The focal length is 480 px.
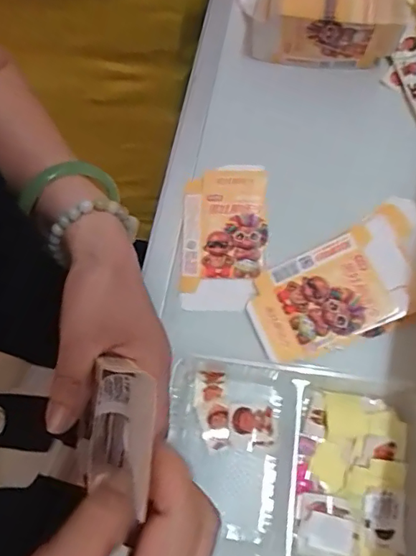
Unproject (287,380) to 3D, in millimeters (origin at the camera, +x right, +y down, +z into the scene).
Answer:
(69, 87, 415)

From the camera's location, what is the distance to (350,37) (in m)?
0.455

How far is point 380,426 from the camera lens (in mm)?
394

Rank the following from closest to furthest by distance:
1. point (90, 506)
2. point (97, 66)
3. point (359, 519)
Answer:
point (90, 506), point (359, 519), point (97, 66)

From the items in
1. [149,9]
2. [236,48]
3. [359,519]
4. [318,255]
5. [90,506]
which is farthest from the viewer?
[149,9]

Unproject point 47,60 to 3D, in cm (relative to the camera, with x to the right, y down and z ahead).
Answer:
(-26.2, -35.6, 76.1)

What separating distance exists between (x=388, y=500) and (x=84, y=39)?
0.719 m

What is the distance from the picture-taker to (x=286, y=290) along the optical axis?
0.434 meters

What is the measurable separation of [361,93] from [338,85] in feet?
0.090

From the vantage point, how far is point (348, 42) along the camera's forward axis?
1.520 ft

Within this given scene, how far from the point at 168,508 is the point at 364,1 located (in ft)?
1.627

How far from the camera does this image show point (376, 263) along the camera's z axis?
42.5 cm

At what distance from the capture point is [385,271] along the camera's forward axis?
421 mm

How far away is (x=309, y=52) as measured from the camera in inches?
19.36

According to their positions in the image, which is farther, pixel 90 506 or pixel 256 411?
pixel 256 411

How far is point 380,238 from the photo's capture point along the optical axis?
434 millimetres

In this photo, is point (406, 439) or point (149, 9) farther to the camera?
point (149, 9)

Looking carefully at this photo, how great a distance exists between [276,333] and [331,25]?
300 millimetres

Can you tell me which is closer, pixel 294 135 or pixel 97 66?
pixel 294 135

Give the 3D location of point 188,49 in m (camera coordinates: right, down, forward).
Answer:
(-0.028, -0.337, 0.676)

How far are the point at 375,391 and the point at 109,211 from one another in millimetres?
265

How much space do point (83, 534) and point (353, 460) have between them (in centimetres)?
24.8

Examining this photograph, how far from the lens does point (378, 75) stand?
1.651ft
